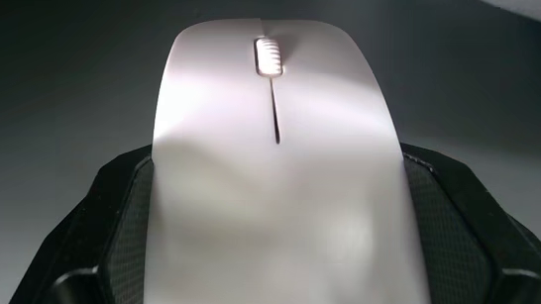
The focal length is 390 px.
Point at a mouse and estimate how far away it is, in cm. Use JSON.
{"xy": [283, 252], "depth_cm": 7.1}
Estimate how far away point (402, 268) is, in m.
0.072
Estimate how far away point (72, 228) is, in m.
0.064
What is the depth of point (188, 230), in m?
0.073
